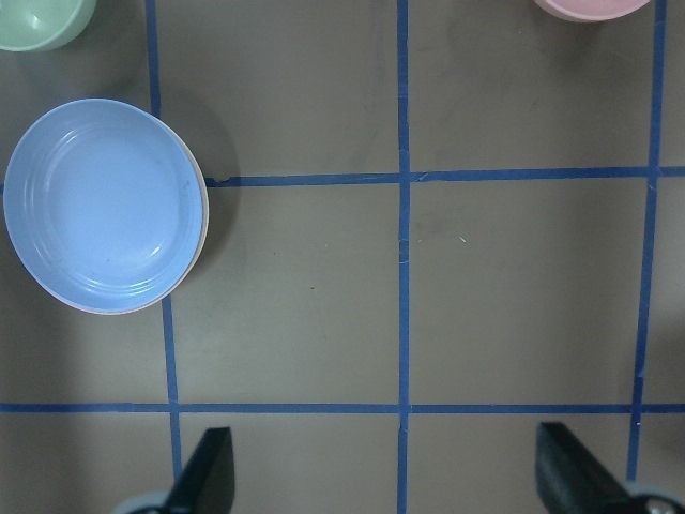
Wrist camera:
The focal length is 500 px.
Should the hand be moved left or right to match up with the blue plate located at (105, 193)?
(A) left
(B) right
(A) left
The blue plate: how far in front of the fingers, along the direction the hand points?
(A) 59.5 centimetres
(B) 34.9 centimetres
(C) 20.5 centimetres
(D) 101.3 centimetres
(B) 34.9 centimetres
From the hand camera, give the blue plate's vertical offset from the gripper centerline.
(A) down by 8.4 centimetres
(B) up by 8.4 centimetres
(B) up by 8.4 centimetres
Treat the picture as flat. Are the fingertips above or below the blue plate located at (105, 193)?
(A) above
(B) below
(B) below
